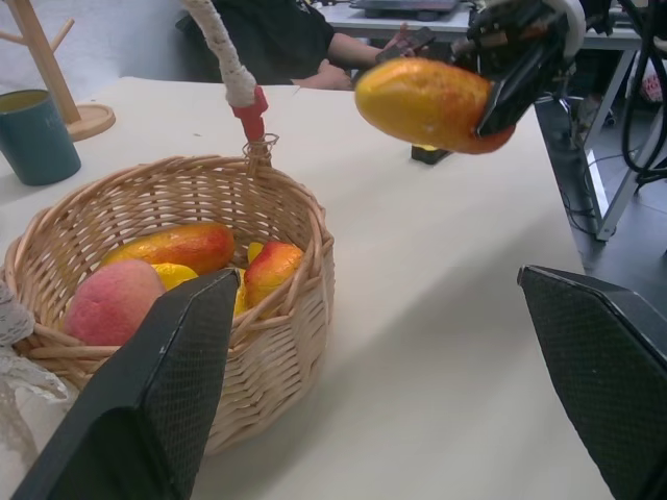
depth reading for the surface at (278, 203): 30cm
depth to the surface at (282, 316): 19cm
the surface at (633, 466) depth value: 7cm
